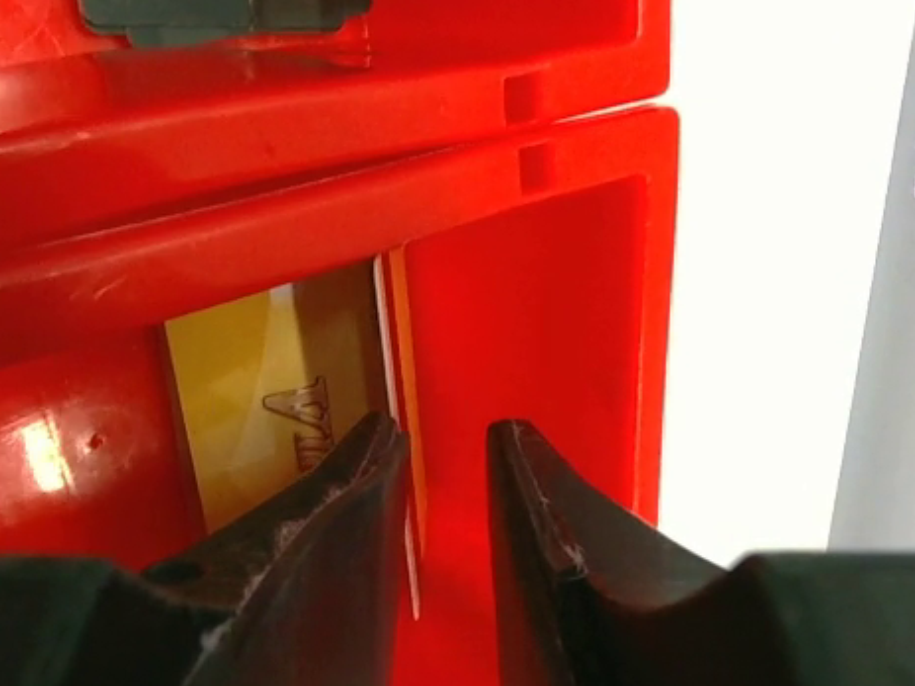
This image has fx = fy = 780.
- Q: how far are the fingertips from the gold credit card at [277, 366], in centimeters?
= 4.3
